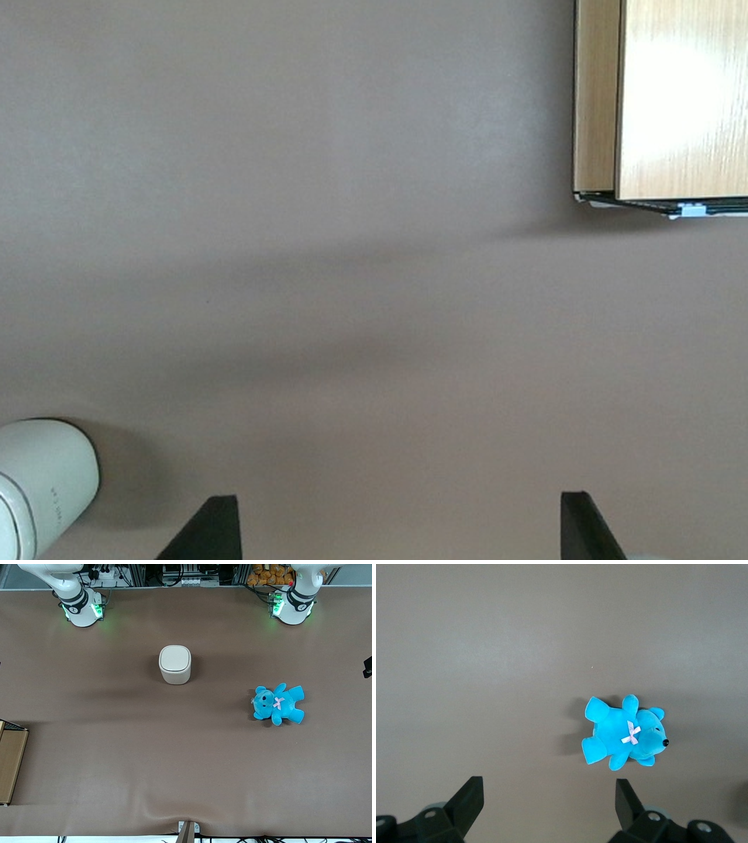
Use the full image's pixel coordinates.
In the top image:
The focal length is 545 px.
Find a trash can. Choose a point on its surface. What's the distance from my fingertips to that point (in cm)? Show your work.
Where the fingertips would meet: pixel (406, 488), depth ≈ 15.5 cm
Trash can: pixel (33, 506), depth ≈ 53.7 cm
Forward = object depth − fingertip depth = 53.7 − 15.5 = 38.2 cm
Right of the fingertips ≈ -39.7 cm
Down from the fingertips ≈ 15.1 cm
Total distance = √(forward² + right² + down²) = √(38.2² + (-39.7)² + 15.1²) = 57.1 cm
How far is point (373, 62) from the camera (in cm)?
55.3
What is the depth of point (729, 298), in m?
0.610
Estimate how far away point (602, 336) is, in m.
0.619
